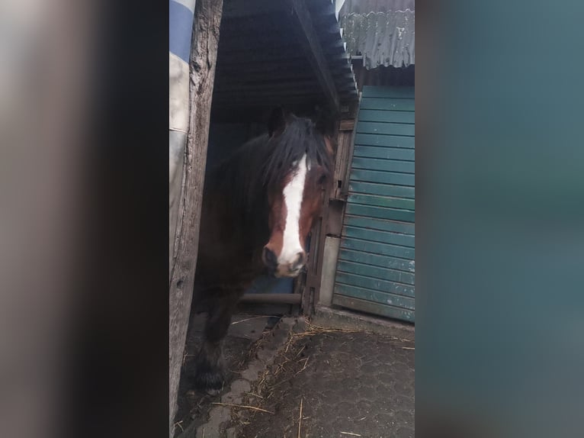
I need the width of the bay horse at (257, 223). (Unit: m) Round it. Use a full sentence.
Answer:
The bay horse at (257, 223) is approximately 0.6 m in width.
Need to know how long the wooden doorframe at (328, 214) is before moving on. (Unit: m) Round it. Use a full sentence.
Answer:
Based on the photo, the length of the wooden doorframe at (328, 214) is estimated at 1.9 m.
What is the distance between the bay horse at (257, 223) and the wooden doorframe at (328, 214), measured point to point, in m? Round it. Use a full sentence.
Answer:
Measured in 3D, the distance from the bay horse at (257, 223) to the wooden doorframe at (328, 214) is 1.3 m.
